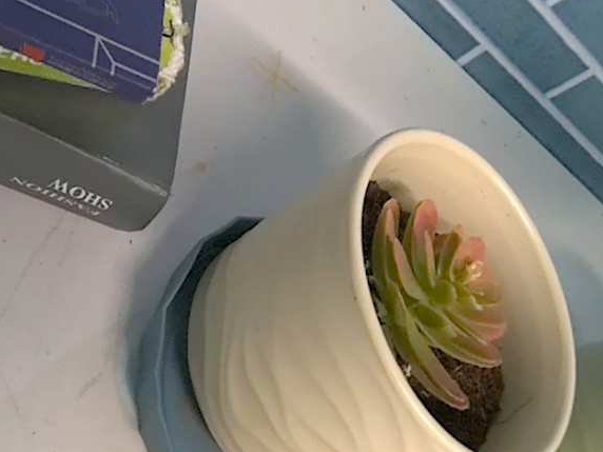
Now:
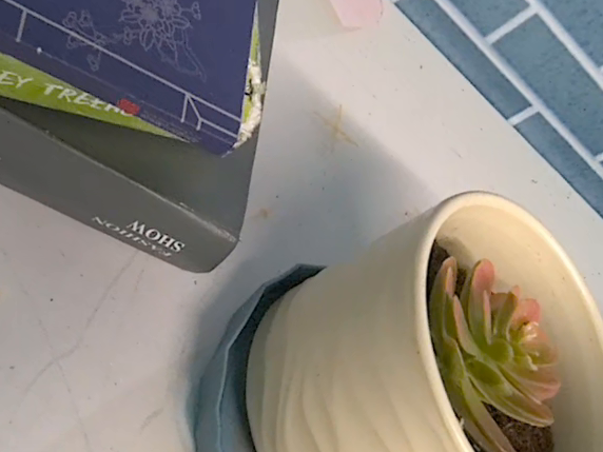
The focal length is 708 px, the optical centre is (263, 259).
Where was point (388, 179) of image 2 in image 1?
[332, 126]
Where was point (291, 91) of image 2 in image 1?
[225, 37]
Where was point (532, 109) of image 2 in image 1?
[480, 47]
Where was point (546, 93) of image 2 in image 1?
[493, 30]
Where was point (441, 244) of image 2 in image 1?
[380, 186]
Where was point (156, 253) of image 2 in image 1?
[83, 212]
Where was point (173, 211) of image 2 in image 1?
[97, 166]
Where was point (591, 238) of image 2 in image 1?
[543, 177]
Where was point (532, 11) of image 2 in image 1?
out of view
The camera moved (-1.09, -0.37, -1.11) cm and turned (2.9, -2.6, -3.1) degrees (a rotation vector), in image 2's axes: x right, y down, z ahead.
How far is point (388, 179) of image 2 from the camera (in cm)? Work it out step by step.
In image 1: (332, 126)
Lens distortion: small, but non-square pixels can throw off triangulation
Depth by eye ≈ 37.1 cm
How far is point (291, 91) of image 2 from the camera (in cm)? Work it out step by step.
In image 1: (225, 37)
Lens distortion: small, but non-square pixels can throw off triangulation
Depth by eye ≈ 34.7 cm
